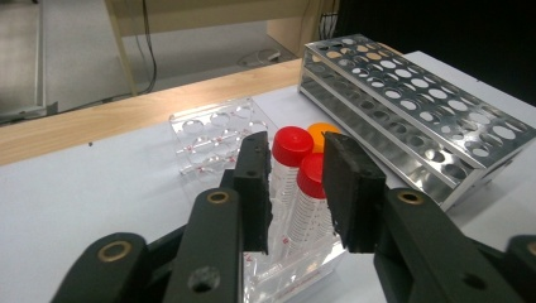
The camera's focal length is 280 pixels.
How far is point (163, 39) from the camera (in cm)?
210.8
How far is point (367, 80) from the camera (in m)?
0.303
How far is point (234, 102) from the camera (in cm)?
25.3
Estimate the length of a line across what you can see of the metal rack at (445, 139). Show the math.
Physical size: about 24.5 cm
Edge pixels: (302, 66), (496, 172)
Size in the image = sqrt((496 - 302)^2 + (172 - 66)^2) = 221 px
